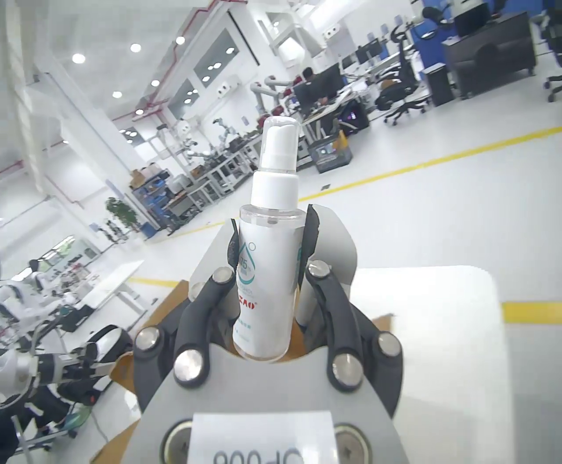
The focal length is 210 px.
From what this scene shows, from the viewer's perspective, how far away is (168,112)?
26.438 ft

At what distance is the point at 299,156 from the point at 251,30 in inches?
245.41

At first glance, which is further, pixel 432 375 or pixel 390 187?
pixel 390 187

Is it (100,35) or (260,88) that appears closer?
(260,88)

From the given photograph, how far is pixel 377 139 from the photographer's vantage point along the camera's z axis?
292.1 cm

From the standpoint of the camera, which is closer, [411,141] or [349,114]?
[411,141]

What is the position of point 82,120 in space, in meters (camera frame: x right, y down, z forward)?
(-5.016, -2.714, 5.272)

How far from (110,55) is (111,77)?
3.028ft

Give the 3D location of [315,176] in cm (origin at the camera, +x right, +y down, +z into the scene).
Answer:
(61.3, -67.6, 306.2)

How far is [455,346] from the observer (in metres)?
0.330

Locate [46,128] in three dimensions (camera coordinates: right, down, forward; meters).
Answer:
(-6.366, -2.650, 5.469)

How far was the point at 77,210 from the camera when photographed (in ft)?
22.336

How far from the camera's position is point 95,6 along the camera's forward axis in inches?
176.41

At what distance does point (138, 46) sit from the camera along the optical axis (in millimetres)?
6352

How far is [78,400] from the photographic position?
5.145 feet

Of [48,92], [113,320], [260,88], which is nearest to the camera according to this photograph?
[113,320]

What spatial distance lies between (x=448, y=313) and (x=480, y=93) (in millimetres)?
3443

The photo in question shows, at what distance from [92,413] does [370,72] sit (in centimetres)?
668.6

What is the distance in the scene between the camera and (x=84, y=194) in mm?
6922

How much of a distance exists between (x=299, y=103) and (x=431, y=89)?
5.908 ft

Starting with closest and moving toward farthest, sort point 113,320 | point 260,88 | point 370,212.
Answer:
1. point 370,212
2. point 113,320
3. point 260,88

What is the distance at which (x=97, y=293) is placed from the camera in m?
1.993

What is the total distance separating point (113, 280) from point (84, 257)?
21.728ft
